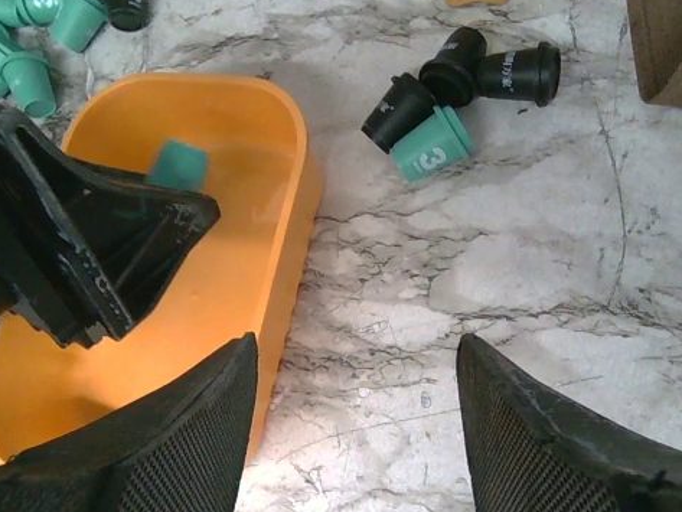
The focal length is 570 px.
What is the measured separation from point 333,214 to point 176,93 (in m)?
0.121

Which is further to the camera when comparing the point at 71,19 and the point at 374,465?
the point at 71,19

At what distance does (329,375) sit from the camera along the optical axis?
33.3 centimetres

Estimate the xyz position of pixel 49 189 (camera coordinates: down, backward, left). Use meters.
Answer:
(-0.023, -0.203, 0.102)

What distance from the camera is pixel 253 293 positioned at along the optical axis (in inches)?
14.10

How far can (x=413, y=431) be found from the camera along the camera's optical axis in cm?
31.0

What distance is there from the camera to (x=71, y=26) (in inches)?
17.68

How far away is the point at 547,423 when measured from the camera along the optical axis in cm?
8.5

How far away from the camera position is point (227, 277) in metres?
0.368

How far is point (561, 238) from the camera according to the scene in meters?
0.317

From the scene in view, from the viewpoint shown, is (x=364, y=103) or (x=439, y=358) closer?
(x=439, y=358)

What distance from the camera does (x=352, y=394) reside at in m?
0.326

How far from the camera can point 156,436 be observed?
0.084 meters

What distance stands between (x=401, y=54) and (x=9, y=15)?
330 mm

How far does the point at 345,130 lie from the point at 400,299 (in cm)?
12.2

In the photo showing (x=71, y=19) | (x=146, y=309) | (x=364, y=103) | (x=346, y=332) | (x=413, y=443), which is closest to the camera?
(x=146, y=309)

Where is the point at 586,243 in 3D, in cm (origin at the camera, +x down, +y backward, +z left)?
(-0.7, -31.3, -13.8)

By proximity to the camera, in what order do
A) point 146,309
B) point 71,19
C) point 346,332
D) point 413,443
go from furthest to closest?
point 71,19 → point 346,332 → point 413,443 → point 146,309

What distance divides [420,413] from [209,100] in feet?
0.739

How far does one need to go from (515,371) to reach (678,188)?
25.6 cm

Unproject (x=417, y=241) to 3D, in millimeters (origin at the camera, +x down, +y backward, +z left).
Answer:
(-9, -342, -46)

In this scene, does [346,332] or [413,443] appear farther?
[346,332]

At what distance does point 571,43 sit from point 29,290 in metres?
0.327
